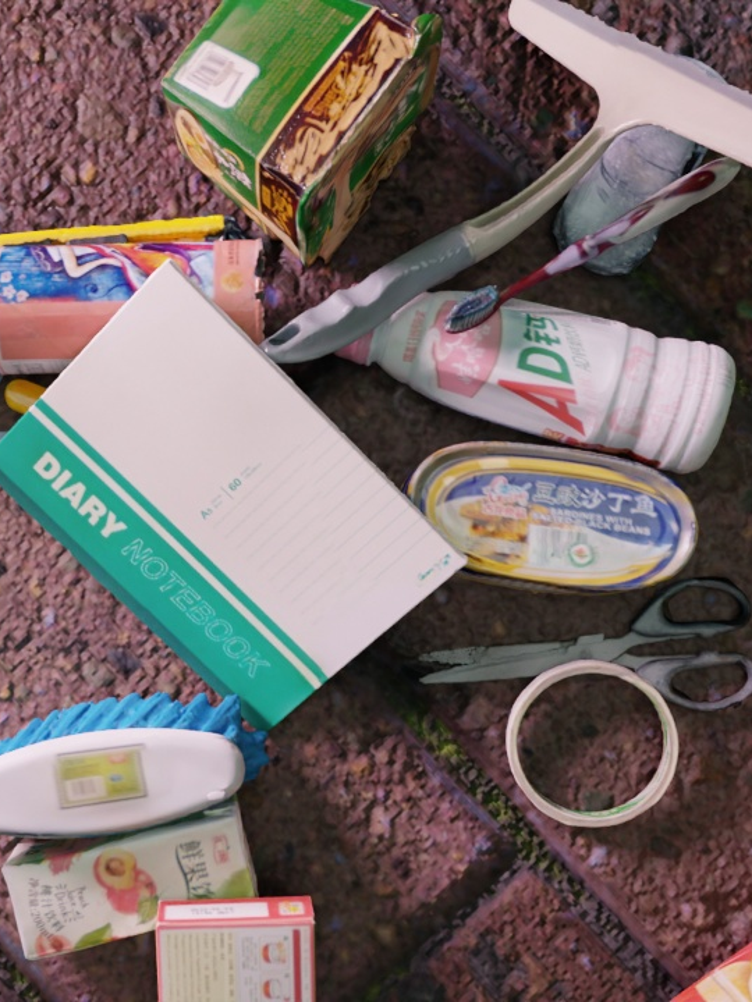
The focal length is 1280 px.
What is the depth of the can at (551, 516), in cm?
66.2
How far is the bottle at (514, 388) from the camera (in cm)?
66.3
